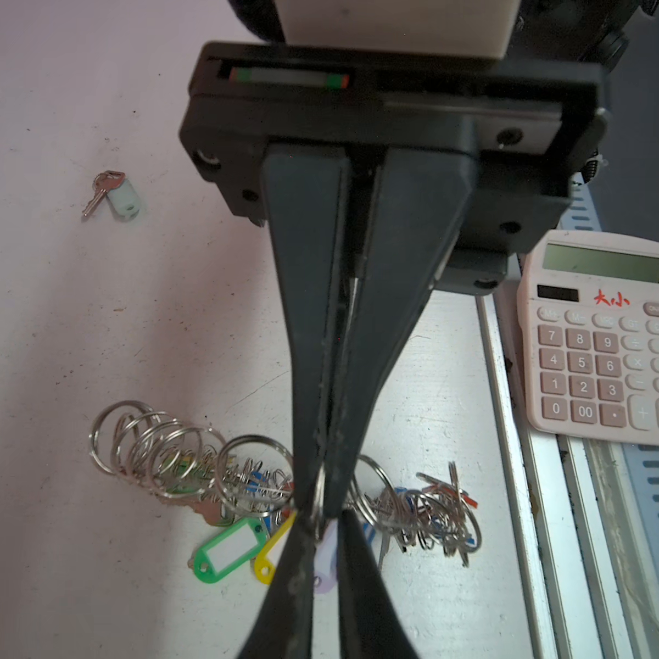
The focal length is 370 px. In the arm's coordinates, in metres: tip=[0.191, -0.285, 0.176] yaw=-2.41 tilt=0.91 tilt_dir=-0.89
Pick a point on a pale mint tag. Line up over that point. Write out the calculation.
Pale mint tag: at (114, 194)
Going straight down, the gripper lands at: (310, 518)
Gap right in the picture ≈ -0.178 m
Gap up in the picture ≈ 0.243 m
Picture right, in the arm's axes = (cos(yaw), sin(yaw)) = (cos(-2.41), sin(-2.41)) = (-0.744, -0.668)
Picture up, in the arm's axes = (-sin(yaw), cos(yaw)) = (0.668, -0.744)
Move = gap right * picture right + gap up * picture up = -0.178 * (-0.744, -0.668) + 0.243 * (0.668, -0.744) = (0.295, -0.062) m
New position = tip + move = (0.191, -0.285) + (0.295, -0.062) = (0.486, -0.347) m
Length of the move = sqrt(0.295^2 + (-0.062)^2) = 0.301 m
Lined up already (within 0.02 m)? 0.301 >= 0.02, so no
